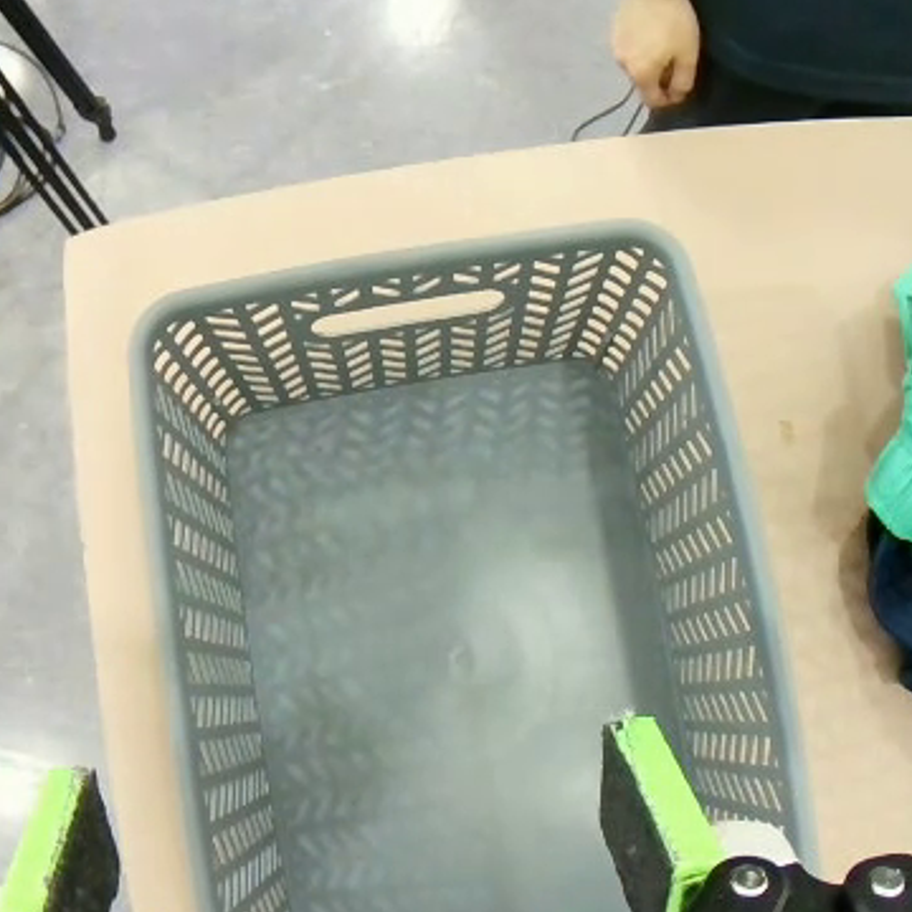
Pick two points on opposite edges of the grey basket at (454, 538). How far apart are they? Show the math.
Real size ≈ 21.9 cm
Edge pixels: (182, 693), (763, 610)
Apparent size = √((763 − 182)² + (693 − 610)²) = 587 px
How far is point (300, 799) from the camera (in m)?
0.421
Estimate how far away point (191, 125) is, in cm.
151.7
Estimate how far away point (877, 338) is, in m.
0.458
